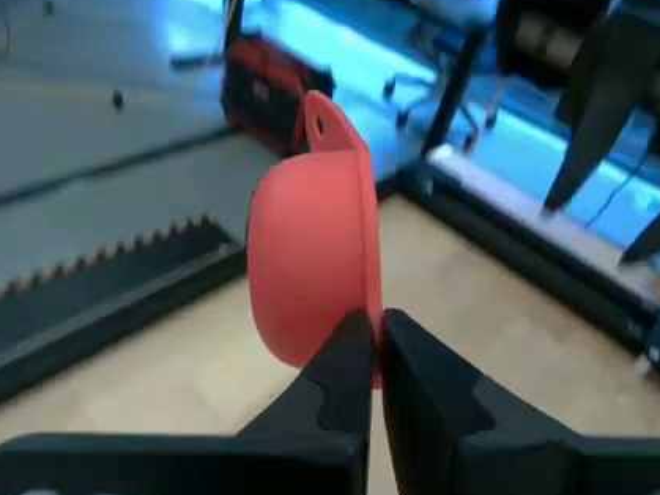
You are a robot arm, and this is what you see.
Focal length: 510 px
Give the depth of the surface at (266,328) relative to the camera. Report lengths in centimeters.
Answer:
12.0
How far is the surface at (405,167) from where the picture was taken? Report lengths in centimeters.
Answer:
63.2
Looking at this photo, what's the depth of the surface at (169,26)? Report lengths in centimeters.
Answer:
311.0
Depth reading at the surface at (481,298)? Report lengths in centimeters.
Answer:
50.9
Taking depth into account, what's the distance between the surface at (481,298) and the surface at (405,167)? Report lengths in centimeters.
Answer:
20.2
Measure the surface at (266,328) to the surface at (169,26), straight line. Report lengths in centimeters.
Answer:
344.0
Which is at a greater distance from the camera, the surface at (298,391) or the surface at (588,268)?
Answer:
surface at (588,268)
